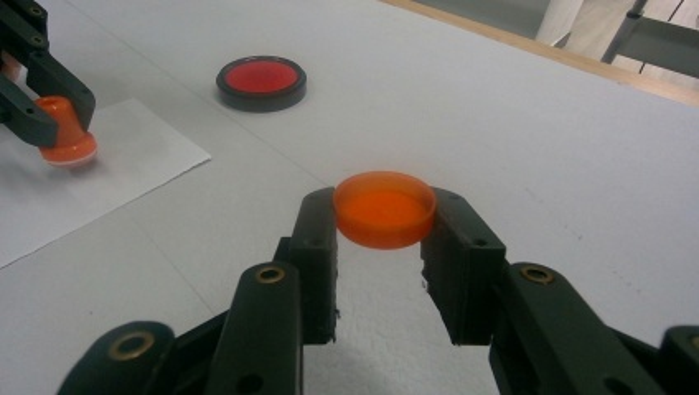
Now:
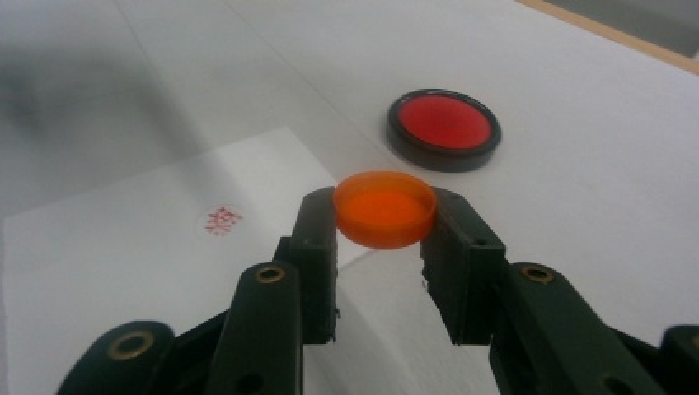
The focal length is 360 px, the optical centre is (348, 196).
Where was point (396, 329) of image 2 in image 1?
[212, 209]
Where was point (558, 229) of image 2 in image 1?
[344, 137]
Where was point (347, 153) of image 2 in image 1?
[186, 111]
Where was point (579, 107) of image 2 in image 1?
[380, 60]
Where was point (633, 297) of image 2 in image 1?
[388, 167]
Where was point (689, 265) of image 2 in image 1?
[430, 145]
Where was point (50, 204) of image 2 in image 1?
out of view
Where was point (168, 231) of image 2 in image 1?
[25, 179]
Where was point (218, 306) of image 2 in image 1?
[70, 218]
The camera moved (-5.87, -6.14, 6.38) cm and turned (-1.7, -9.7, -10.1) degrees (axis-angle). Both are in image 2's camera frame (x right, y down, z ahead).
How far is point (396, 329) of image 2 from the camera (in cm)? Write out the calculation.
Match in image 1: (212, 209)
Lens distortion: small
Corrected for the turn = (212, 209) rotated by (1.7, 9.7, 10.1) degrees = (278, 180)
Parallax in y = 180 − 329 = -149 px
Pixels from centre = 180 − 196 = -16 px
Depth = (focal length × move down − pixels from centre × move ahead) / parallax = (360 × (-6.14) − (-16) × 6.38) / (-149) = (-2210.4 − (-102.08)) / (-149) = -2108.32 / (-149) = 14.1 cm
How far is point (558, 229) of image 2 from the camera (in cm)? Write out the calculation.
Match in image 1: (344, 137)
Lens distortion: small
Corrected for the turn = (344, 137) rotated by (1.7, 9.7, 10.1) degrees = (417, 131)
Parallax in x = 417 − 558 = -141 px
Pixels from centre = 417 − 348 = 69 px
Depth = (focal length × move right − pixels from centre × move ahead) / parallax = (360 × (-5.87) − 69 × 6.38) / (-141) = (-2113.2 − 440.22) / (-141) = -2553.42 / (-141) = 18.1 cm
